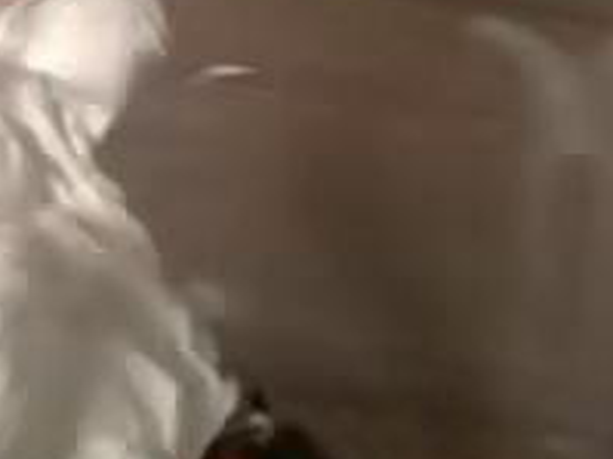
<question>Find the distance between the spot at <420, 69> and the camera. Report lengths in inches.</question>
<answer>The spot at <420, 69> is at a depth of 9.3 inches.</answer>
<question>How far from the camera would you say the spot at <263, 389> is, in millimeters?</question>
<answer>From the viewpoint of this photo, the spot at <263, 389> is 231 millimeters away.</answer>
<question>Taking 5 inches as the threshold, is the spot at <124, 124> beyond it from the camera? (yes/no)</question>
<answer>yes</answer>
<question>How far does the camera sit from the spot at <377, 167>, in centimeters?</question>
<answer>From the viewpoint of this photo, the spot at <377, 167> is 23.4 centimeters away.</answer>
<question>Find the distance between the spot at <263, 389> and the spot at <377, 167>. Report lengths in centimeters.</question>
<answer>Going straight from the spot at <263, 389> to the spot at <377, 167> covers 5.6 centimeters.</answer>
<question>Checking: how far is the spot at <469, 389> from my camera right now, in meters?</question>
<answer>The spot at <469, 389> lies at roughly 0.236 meters from the camera.</answer>
